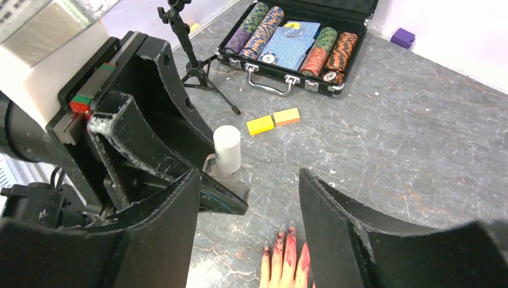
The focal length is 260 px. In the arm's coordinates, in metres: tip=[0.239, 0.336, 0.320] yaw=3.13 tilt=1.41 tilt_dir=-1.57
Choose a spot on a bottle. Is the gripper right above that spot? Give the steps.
Bottle: at (227, 150)
Where the gripper would land: (274, 249)
Offset right in the image ≈ -0.011 m
Offset up in the image ≈ 0.011 m
Image right, in the arm's axes = (cos(yaw), sin(yaw)) = (cos(3.13), sin(3.13)) = (-1.000, 0.012)
Image up, in the arm's axes = (-sin(yaw), cos(yaw)) = (-0.012, -1.000)
Move = offset right · image right + offset up · image up = -0.011 · (-1.000, 0.012) + 0.011 · (-0.012, -1.000) = (0.011, -0.011) m
Goal = tip + move = (0.239, 0.336) + (0.011, -0.011) = (0.250, 0.325) m
Length of the move = √(0.011² + (-0.011)²) = 0.016 m
Lined up (within 0.02 m)? 0.016 < 0.02, so yes
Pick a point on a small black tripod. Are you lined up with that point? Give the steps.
Small black tripod: at (192, 54)
Where the gripper would land: (274, 249)
Offset right in the image ≈ -0.138 m
Offset up in the image ≈ 0.339 m
Image right, in the arm's axes = (cos(yaw), sin(yaw)) = (cos(3.13), sin(3.13)) = (-1.000, 0.012)
Image up, in the arm's axes = (-sin(yaw), cos(yaw)) = (-0.012, -1.000)
Move = offset right · image right + offset up · image up = -0.138 · (-1.000, 0.012) + 0.339 · (-0.012, -1.000) = (0.134, -0.341) m
Goal = tip + move = (0.239, 0.336) + (0.134, -0.341) = (0.373, -0.005) m
Length of the move = √(0.134² + (-0.341)²) = 0.366 m
Lined up (within 0.02 m)? 0.366 ≥ 0.02, so no
